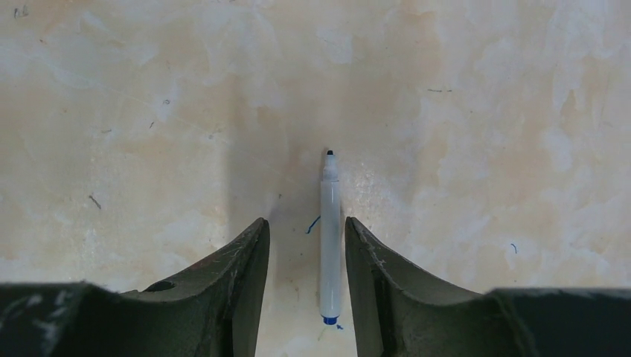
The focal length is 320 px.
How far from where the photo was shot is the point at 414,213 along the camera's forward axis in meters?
0.163

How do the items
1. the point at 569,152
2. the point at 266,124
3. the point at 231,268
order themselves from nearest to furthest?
the point at 231,268 < the point at 266,124 < the point at 569,152

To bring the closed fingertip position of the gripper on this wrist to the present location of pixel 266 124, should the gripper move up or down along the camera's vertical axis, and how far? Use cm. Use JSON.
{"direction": "up", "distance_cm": 4.6}

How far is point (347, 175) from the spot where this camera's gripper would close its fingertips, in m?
0.031

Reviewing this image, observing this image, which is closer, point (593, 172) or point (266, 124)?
point (266, 124)

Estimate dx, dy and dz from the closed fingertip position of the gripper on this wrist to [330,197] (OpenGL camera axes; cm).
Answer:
(1.1, 1.2, -0.7)

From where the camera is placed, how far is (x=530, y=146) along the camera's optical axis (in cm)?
16.6

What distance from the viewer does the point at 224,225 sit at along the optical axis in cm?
15.3

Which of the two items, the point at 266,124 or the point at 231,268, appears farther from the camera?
the point at 266,124

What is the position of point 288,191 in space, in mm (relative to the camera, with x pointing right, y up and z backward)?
(-13, -5, -154)

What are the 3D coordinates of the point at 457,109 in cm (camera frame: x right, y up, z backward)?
(7.0, 3.5, -15.9)

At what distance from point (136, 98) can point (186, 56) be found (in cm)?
2.9

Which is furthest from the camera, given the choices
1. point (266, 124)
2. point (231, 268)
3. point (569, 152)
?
point (569, 152)

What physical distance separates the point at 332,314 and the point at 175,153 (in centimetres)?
10.9

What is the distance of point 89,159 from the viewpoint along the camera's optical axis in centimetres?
14.2

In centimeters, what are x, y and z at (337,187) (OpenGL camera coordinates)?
(1.0, -0.3, -15.6)

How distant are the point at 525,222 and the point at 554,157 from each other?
3.7cm

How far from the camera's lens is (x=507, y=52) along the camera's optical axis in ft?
0.518

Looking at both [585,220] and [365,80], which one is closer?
[365,80]

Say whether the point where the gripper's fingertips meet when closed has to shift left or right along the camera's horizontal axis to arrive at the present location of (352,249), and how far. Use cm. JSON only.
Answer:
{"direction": "right", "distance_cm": 1.8}

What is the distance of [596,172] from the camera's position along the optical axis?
173 mm

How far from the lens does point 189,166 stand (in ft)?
0.483

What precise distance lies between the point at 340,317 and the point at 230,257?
0.307 ft

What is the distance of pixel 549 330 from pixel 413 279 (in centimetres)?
5.0

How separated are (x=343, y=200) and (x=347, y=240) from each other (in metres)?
0.026

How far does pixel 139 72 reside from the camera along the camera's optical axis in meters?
0.139

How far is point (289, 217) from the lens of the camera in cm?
15.6
